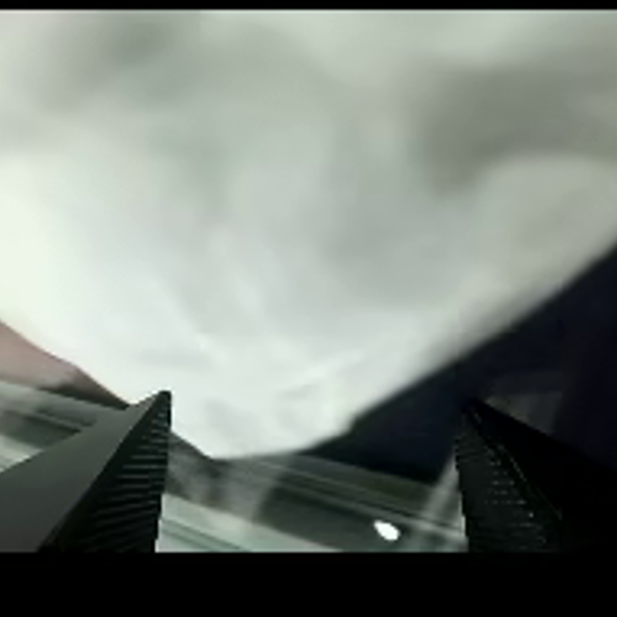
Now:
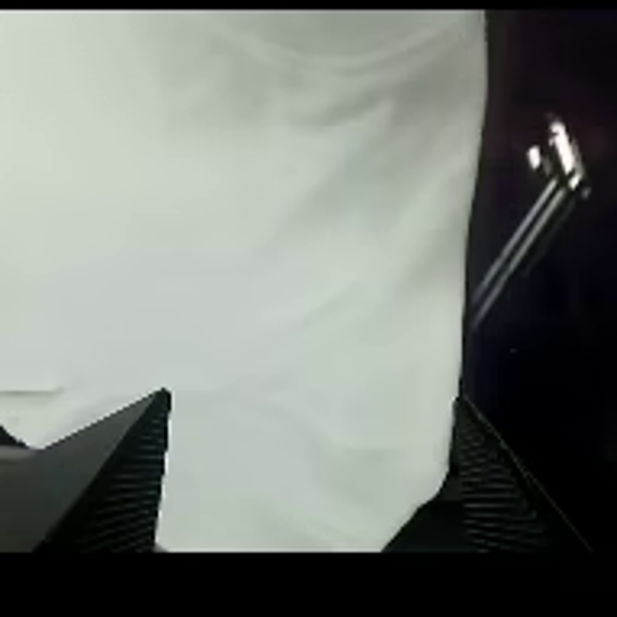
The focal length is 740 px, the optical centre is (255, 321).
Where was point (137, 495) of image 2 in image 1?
on the gripper
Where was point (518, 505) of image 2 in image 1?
on the gripper
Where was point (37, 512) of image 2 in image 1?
on the gripper
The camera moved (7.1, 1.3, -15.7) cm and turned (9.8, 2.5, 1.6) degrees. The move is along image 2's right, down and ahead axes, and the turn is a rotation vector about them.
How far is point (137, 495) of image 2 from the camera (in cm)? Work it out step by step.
Same point in image 1: it moves with the camera, so can't triangulate
Estimated depth ~ 15.9 cm
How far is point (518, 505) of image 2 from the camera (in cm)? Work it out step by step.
Same point in image 1: it moves with the camera, so can't triangulate
Estimated depth ~ 14.7 cm
